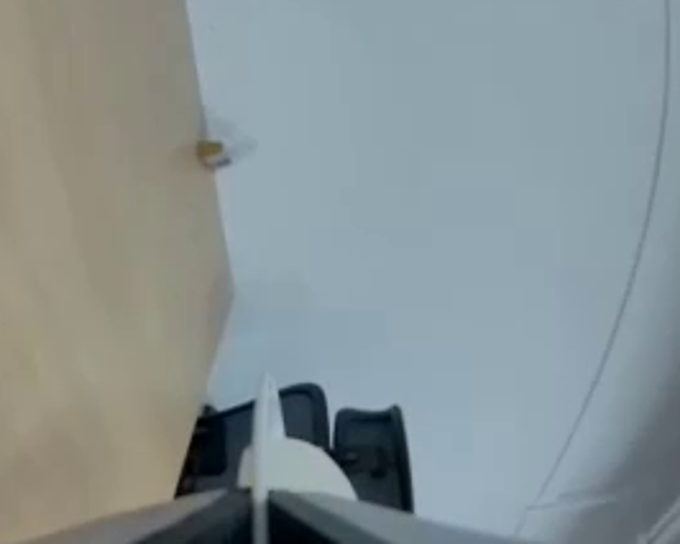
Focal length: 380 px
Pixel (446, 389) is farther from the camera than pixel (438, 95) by 0.41 metres.
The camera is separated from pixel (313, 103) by 0.99 metres.
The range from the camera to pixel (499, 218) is 1.22 metres.
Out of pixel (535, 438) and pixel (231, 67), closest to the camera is pixel (231, 67).
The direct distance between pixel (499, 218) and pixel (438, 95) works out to 0.42 metres.
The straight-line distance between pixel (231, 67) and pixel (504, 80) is 0.76 metres.
